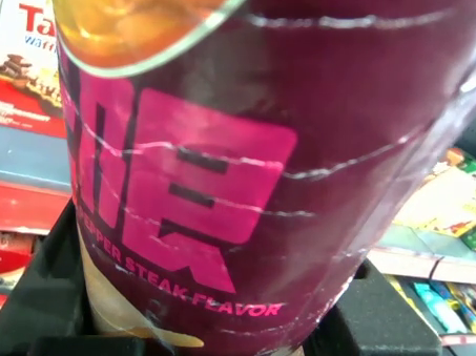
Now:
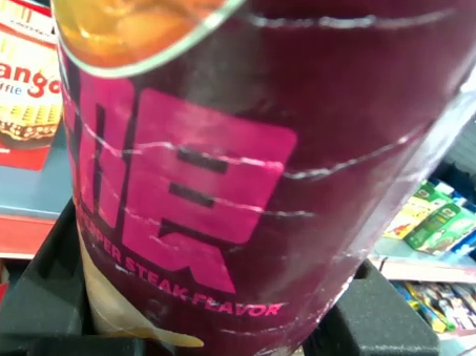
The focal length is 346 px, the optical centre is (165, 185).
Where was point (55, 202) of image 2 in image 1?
hidden
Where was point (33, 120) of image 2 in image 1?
hidden
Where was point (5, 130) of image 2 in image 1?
[47, 96]
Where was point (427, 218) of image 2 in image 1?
out of view
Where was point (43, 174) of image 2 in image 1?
hidden
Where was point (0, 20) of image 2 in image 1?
out of view
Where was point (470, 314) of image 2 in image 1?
out of view
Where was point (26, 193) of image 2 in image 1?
[66, 166]
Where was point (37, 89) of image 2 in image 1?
hidden
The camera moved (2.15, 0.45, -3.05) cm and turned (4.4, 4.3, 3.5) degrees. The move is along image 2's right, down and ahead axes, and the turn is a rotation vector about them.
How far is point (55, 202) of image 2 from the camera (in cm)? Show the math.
Match in image 1: hidden, so can't triangulate
Depth by eye ≈ 33.1 cm
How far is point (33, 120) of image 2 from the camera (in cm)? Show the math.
Match in image 1: hidden, so can't triangulate
Depth by eye ≈ 31.3 cm
